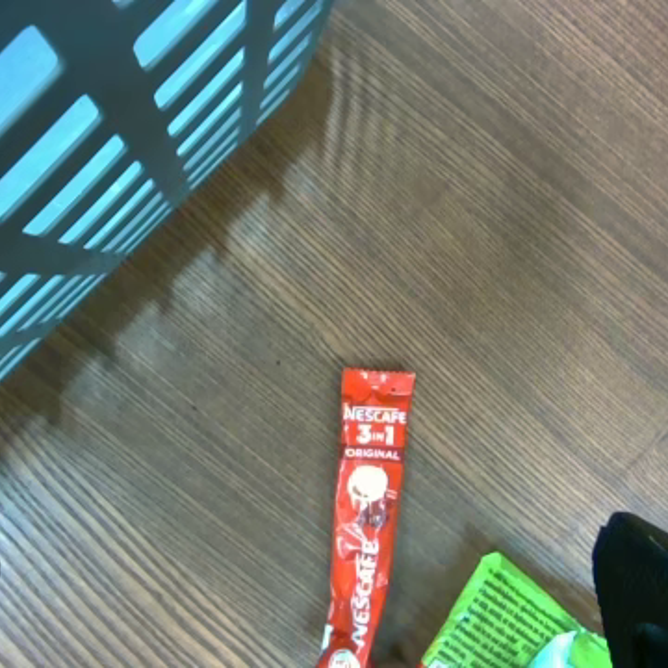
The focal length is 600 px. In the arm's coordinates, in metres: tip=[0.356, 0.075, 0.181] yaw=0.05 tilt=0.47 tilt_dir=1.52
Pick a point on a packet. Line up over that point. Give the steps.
Packet: pixel (377, 390)
Where the gripper would land: (277, 408)
Gap right in the image ≈ 0.047 m
Gap up in the image ≈ 0.009 m
Image right, in the arm's axes = (cos(yaw), sin(yaw)) = (cos(0.05), sin(0.05)) = (0.999, 0.050)
Image up, in the arm's axes = (-sin(yaw), cos(yaw)) = (-0.050, 0.999)
Move = gap right × image right + gap up × image up = 0.047 × (0.999, 0.050) + 0.009 × (-0.050, 0.999) = (0.047, 0.011) m
New position = tip + move = (0.356, 0.075) + (0.047, 0.011) = (0.403, 0.086) m
Distance to move = √(0.047² + 0.011²) = 0.048 m
Lined up already (within 0.02 m)? 0.048 ≥ 0.02, so no
